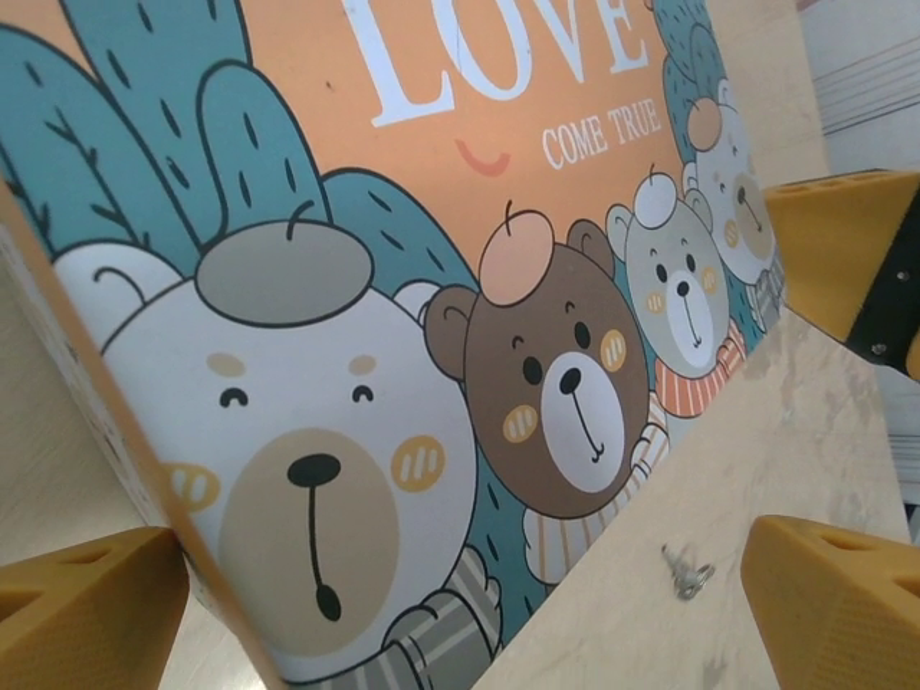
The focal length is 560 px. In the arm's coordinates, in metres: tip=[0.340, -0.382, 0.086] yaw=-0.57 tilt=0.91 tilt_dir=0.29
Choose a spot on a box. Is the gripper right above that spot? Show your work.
Box: pixel (391, 281)
Going straight down, the gripper lands at: (459, 545)
Gap right in the picture ≈ -0.023 m
Gap up in the picture ≈ 0.039 m
Picture right, in the arm's axes = (cos(yaw), sin(yaw)) = (cos(-0.57), sin(-0.57)) = (0.842, -0.540)
Picture up, in the arm's axes = (-sin(yaw), cos(yaw)) = (0.540, 0.842)
Move = gap right × picture right + gap up × picture up = -0.023 × (0.842, -0.540) + 0.039 × (0.540, 0.842) = (0.002, 0.045) m
Goal = tip + move = (0.340, -0.382) + (0.002, 0.045) = (0.342, -0.337) m
Distance to move = √(0.002² + 0.045²) = 0.045 m
Lined up (within 0.02 m)? 0.045 ≥ 0.02, so no
